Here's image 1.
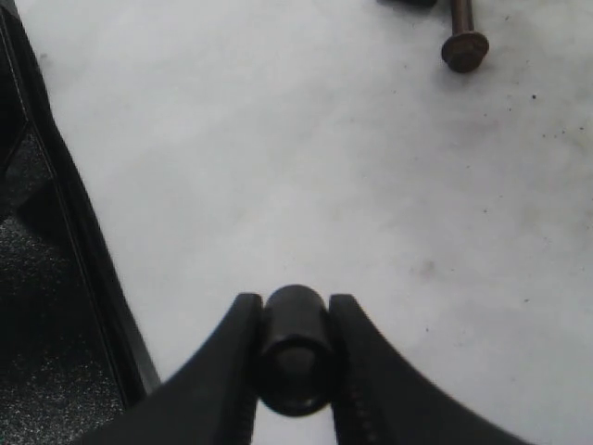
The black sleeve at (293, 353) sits 92 mm from the camera.
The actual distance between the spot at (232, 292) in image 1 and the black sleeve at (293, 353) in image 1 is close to 119 mm.
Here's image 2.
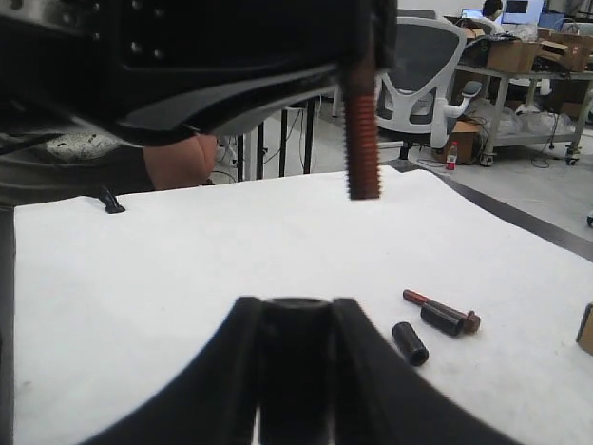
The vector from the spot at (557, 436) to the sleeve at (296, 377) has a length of 303 mm.
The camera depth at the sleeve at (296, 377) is 104 mm.
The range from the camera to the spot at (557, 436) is 323 mm.
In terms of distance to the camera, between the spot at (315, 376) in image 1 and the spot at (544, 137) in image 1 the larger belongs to the spot at (544, 137) in image 1.
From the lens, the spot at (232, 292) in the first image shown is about 207 mm away.
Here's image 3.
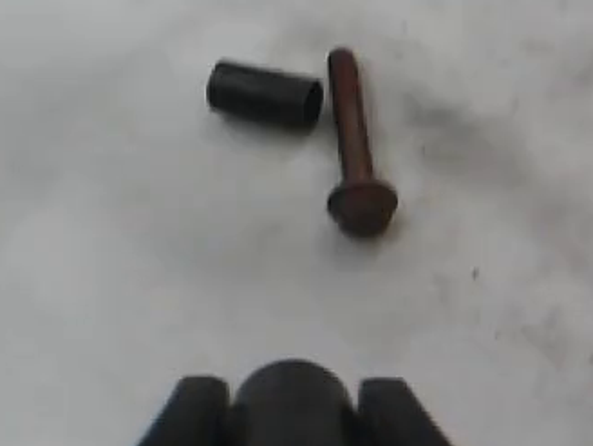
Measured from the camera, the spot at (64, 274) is 268 mm away.
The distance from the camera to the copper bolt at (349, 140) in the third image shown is 268 mm.
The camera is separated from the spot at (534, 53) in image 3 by 292 mm.
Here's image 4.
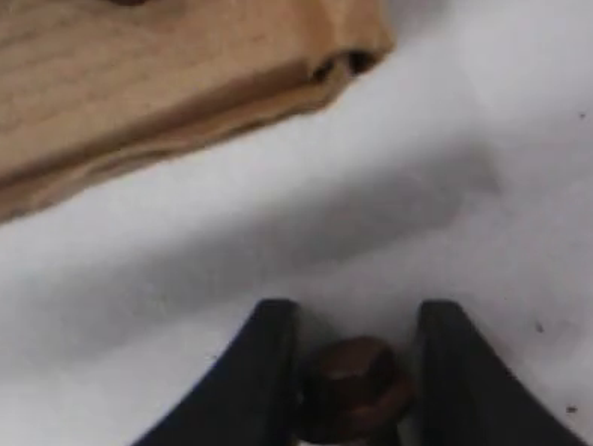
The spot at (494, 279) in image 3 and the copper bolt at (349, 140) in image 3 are 60 mm apart.
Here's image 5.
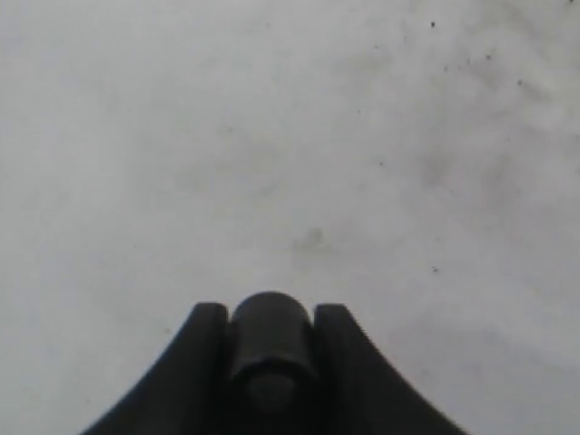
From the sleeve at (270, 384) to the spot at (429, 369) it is 87 mm.
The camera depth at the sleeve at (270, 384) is 95 mm.
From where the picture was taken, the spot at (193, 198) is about 201 mm away.
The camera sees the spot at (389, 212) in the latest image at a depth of 190 mm.
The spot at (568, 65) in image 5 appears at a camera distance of 201 mm.
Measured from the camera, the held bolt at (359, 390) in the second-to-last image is 115 mm away.
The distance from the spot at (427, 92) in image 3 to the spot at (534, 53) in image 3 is 38 mm.
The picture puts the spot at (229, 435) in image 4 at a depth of 81 mm.
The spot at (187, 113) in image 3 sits 298 mm from the camera.
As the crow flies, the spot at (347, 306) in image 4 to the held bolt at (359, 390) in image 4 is 15 mm.
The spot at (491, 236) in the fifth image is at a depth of 182 mm.
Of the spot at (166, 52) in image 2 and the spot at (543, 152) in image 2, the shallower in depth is the spot at (166, 52) in image 2.
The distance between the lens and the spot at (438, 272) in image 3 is 251 mm.
